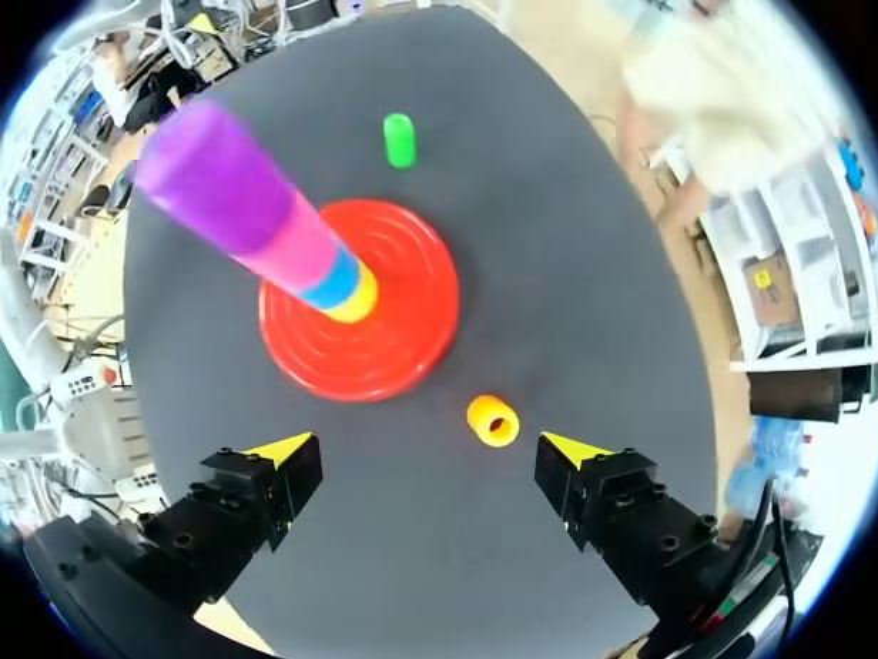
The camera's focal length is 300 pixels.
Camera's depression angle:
84 deg
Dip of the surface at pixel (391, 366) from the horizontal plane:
1 deg
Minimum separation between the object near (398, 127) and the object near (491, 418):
8.6 inches
